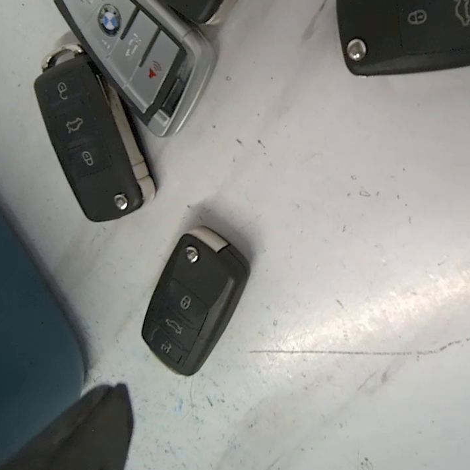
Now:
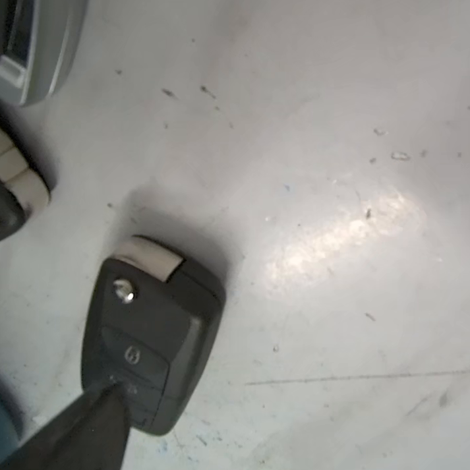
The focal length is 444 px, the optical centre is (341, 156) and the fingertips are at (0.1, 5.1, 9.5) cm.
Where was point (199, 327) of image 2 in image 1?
[232, 286]
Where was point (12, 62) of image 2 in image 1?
[163, 113]
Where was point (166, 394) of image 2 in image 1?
[200, 335]
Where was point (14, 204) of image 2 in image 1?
[139, 193]
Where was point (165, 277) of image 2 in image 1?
[217, 249]
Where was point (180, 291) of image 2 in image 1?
[225, 259]
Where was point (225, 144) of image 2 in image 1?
[265, 175]
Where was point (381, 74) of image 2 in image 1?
[356, 145]
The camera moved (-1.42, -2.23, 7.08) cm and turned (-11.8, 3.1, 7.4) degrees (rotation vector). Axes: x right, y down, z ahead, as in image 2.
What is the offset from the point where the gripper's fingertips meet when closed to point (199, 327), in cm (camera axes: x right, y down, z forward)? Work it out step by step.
Same point in image 1: (232, 286)
Lens distortion: small
Without the rotation = (232, 286) rotated by (11.8, -3.1, -7.4) degrees = (223, 206)
Disparity in y = 206 - 327 = -121 px
Pixels from centre = 206 - 156 = 50 px
Depth = (focal length · move down - pixels from centre · move ahead) / disparity = (444 · (-2.23) - 50 · 7.08) / (-121) = (-990.12 - 354) / (-121) = -1344.12 / (-121) = 11.1 cm
Right of the camera ≈ -3.6 cm
Down from the camera ≈ 4.0 cm
From the fingertips = (right, down, depth) - fingertips = (-3.6, 4.0, 11.1) - (0.1, 5.1, 9.5) = (-3.7, -1.1, 1.6) cm
Is that point where the fingertips would close? no
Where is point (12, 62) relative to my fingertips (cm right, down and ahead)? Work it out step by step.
Same point in image 1: (163, 113)
Lens distortion: small
Without the rotation = (163, 113) rotated by (11.8, -3.1, -7.4) degrees = (117, 42)
Disparity in x = 117 - 12 = 105 px
Pixels from centre = 117 - 341 = -224 px
Depth = (focal length · move right - pixels from centre · move ahead) / disparity = (444 · (-1.42) - (-224) · 7.08) / 105 = (-630.48 - (-1585.92)) / 105 = 955.44 / 105 = 9.1 cm
Right of the camera = (x - centre x) · depth / focal length = (12 - 341) · 9.1 / 444 = -6.7 cm
Down from the camera = (y - centre y) · depth / focal length = (62 - 156) · 9.1 / 444 = -1.9 cm
From the fingertips = (right, down, depth) - fingertips = (-6.7, -1.9, 9.1) - (0.1, 5.1, 9.5) = (-6.8, -7.0, -0.4) cm
Is that point where the fingertips would close? no
